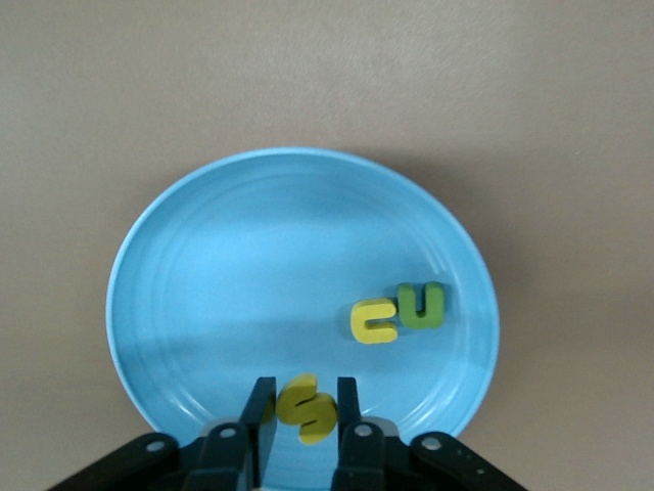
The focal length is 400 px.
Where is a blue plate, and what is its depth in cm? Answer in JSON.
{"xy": [241, 271], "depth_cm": 21.1}
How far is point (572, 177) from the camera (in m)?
0.196
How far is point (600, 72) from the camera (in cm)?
18.1
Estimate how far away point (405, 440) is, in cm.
22.5
